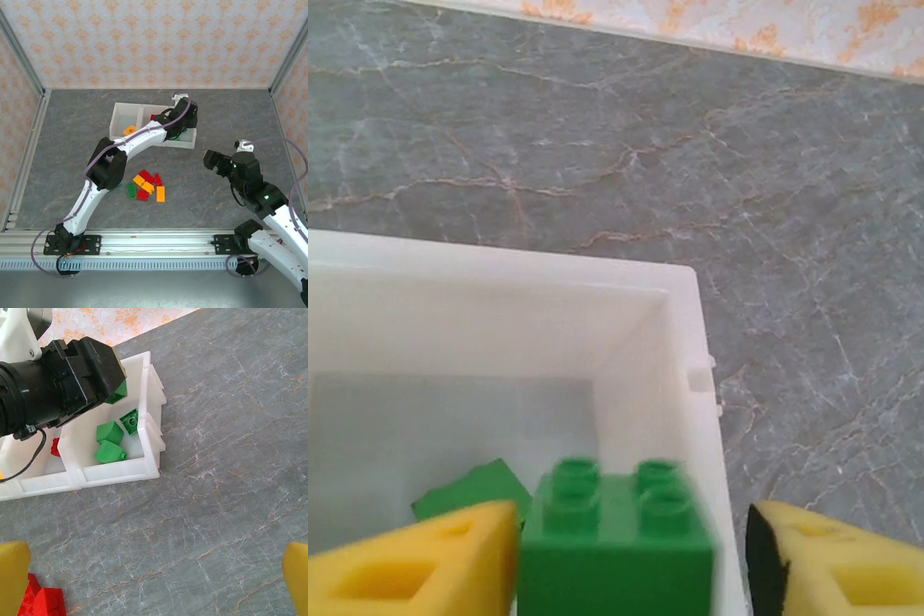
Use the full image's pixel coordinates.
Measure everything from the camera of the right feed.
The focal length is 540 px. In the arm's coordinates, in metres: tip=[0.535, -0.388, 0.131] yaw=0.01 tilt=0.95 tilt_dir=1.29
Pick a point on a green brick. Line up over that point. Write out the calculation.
Green brick: pixel (618, 557)
Going straight down, the gripper lands at: (628, 531)
Error right in the picture ≈ -0.006 m
Error up in the picture ≈ -0.005 m
Picture right, in the arm's axes = (cos(yaw), sin(yaw)) = (cos(0.01), sin(0.01)) = (1.000, 0.010)
Picture up, in the arm's axes = (-sin(yaw), cos(yaw)) = (-0.010, 1.000)
Move = error right × picture right + error up × picture up = -0.006 × (1.000, 0.010) + (-0.005) × (-0.010, 1.000) = (-0.006, -0.005) m
New position = tip + move = (0.535, -0.388) + (-0.006, -0.005) = (0.529, -0.393) m
Distance to move = √((-0.006)² + (-0.005)²) = 0.008 m
Lined up already (within 0.02 m)? 0.008 < 0.02, so yes
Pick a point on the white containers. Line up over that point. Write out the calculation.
White containers: pixel (463, 261)
Going straight down, the gripper lands at: (628, 531)
Error right in the picture ≈ -0.032 m
Error up in the picture ≈ 0.065 m
Picture right, in the arm's axes = (cos(yaw), sin(yaw)) = (cos(0.01), sin(0.01)) = (1.000, 0.010)
Picture up, in the arm's axes = (-sin(yaw), cos(yaw)) = (-0.010, 1.000)
Move = error right × picture right + error up × picture up = -0.032 × (1.000, 0.010) + 0.065 × (-0.010, 1.000) = (-0.033, 0.065) m
New position = tip + move = (0.535, -0.388) + (-0.033, 0.065) = (0.502, -0.323) m
Distance to move = √((-0.033)² + 0.065²) = 0.073 m
Lined up already (within 0.02 m)? 0.073 ≥ 0.02, so no
